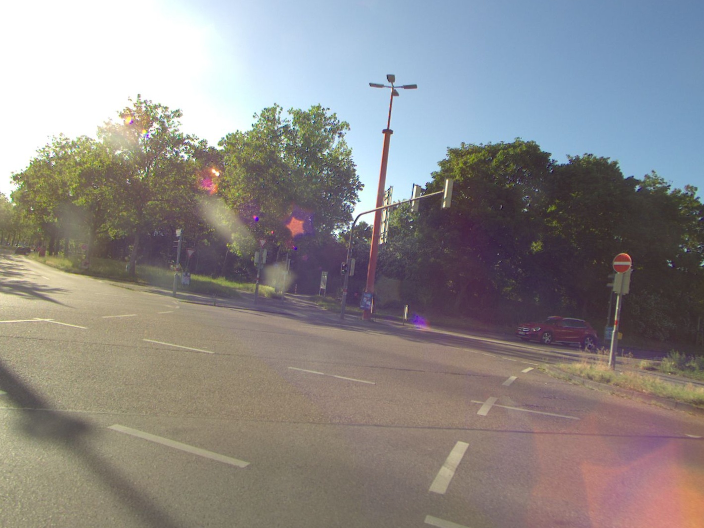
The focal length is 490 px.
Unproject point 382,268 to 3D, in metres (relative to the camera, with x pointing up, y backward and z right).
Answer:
(-0.35, -40.39, 2.53)

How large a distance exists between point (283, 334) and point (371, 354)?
3025 millimetres

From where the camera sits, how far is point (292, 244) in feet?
139

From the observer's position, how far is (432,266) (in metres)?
35.7

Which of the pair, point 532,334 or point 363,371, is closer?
point 363,371

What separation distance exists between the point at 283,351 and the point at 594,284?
35534 millimetres

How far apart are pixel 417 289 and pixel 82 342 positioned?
100ft

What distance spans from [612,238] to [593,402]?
94.1ft

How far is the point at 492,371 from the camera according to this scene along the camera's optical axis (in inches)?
425

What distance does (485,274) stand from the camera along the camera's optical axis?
33.9 meters

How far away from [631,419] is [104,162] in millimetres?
41104

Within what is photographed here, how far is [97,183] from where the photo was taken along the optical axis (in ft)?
131

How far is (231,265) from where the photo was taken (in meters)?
62.3

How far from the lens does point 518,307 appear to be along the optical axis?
3680 centimetres

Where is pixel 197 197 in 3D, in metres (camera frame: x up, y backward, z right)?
(5.44, -41.46, -13.19)

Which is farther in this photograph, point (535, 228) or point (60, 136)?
point (60, 136)

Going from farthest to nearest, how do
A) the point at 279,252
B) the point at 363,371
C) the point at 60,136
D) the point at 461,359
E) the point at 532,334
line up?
the point at 60,136, the point at 279,252, the point at 532,334, the point at 461,359, the point at 363,371

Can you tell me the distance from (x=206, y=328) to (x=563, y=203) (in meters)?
29.5

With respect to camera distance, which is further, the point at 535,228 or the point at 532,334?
the point at 535,228

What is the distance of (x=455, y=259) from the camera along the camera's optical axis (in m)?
35.2

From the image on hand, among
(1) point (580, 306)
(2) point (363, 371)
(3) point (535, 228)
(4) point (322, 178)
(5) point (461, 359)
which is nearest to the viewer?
(2) point (363, 371)

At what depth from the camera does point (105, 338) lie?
27.1ft

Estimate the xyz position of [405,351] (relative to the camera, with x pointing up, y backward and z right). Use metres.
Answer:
(-2.21, -12.74, 1.40)
